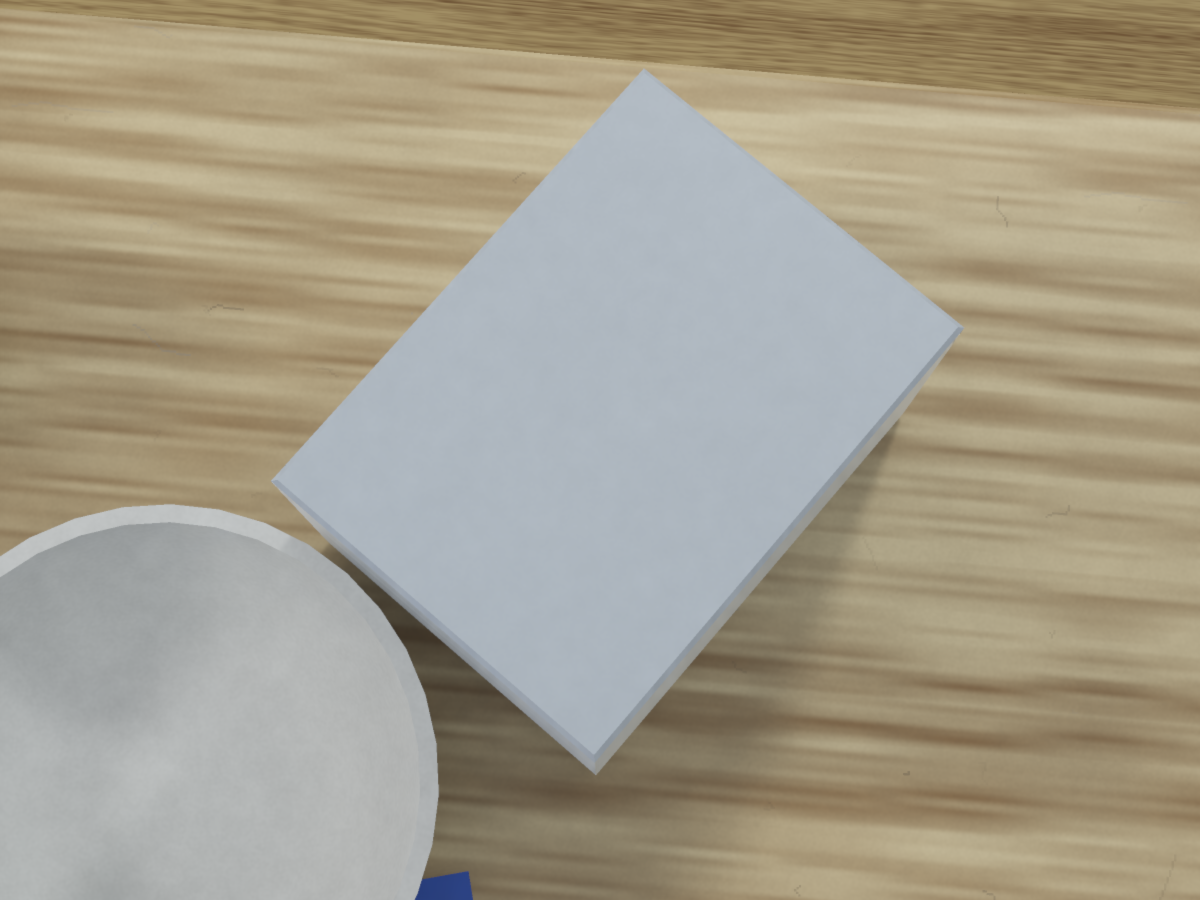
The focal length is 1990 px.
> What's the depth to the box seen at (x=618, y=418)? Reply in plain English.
Looks like 29.9 cm.
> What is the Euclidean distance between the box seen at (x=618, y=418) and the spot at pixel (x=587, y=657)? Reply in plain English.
Roughly 3.6 cm in a straight line.
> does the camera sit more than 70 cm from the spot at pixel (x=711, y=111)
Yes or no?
No.
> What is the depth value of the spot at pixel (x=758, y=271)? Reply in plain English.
That's 30.3 cm.
